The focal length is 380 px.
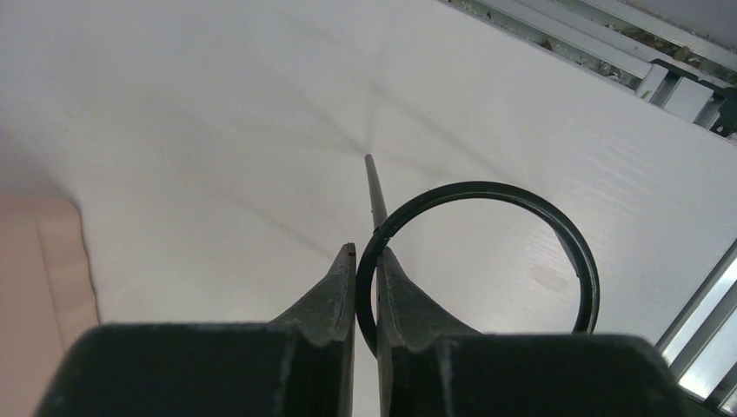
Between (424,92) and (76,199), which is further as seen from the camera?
(76,199)

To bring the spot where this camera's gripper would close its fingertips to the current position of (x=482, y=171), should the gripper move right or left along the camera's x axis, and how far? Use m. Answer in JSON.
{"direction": "right", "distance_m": 0.074}

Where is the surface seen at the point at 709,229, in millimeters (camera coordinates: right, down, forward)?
(206, 13, 226)

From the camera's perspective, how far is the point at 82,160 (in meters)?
0.293

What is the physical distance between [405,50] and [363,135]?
0.060 m

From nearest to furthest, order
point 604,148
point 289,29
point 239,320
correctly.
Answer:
point 604,148
point 289,29
point 239,320

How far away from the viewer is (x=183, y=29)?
0.264 meters

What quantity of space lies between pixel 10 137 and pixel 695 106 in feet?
1.641

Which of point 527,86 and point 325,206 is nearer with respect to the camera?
point 527,86

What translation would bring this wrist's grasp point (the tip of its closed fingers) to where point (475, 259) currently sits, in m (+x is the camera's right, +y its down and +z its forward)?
(0.072, 0.017, 0.104)

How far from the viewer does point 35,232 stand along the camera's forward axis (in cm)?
25.7

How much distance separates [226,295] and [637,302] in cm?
28.8

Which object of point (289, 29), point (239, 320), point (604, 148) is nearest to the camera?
point (604, 148)

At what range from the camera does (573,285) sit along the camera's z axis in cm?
24.5

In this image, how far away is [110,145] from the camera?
28.7 centimetres

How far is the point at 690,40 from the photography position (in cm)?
24.2

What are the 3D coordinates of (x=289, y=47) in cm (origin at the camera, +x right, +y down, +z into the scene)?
(-5.6, -11.0, 25.4)

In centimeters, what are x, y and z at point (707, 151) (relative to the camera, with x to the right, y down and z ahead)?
(20.0, -3.4, 22.1)

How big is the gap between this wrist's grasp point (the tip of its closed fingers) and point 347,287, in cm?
5.3

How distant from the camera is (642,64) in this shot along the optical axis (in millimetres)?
237

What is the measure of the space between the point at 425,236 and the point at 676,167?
15.8 centimetres

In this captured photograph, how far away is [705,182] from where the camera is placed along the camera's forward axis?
0.223m

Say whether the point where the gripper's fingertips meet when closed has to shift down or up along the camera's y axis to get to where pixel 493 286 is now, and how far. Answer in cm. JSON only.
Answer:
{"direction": "down", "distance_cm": 3.6}

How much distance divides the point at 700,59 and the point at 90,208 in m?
0.455

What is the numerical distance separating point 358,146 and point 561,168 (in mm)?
132

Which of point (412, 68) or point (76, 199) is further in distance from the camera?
point (76, 199)

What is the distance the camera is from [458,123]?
0.798 ft
